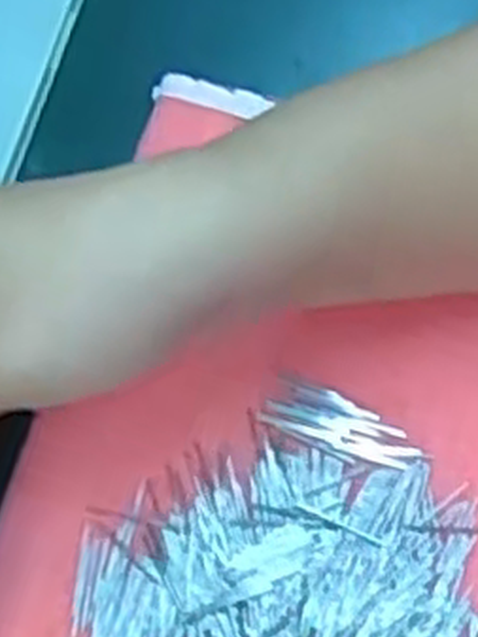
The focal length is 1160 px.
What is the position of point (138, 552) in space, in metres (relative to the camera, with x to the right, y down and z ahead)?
(-0.028, 0.065, 0.325)

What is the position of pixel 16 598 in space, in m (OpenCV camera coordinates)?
(-0.060, 0.076, 0.321)

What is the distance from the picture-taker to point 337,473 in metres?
0.332

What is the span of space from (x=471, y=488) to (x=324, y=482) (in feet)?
0.138

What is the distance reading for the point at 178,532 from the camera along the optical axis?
32.7 cm

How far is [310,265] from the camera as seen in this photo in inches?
11.77

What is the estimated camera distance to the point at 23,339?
0.898ft

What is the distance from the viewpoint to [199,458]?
33.7 centimetres

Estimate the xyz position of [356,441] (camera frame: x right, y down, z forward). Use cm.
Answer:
(3.4, 3.6, 33.7)

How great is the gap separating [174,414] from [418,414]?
7.2 cm

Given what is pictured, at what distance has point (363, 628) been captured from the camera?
0.314m

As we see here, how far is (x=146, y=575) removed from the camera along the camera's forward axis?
1.057ft

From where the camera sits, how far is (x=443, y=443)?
33.6 centimetres

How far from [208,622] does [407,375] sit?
3.62 inches

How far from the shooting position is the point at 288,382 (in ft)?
1.131

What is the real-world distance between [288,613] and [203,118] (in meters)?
0.166
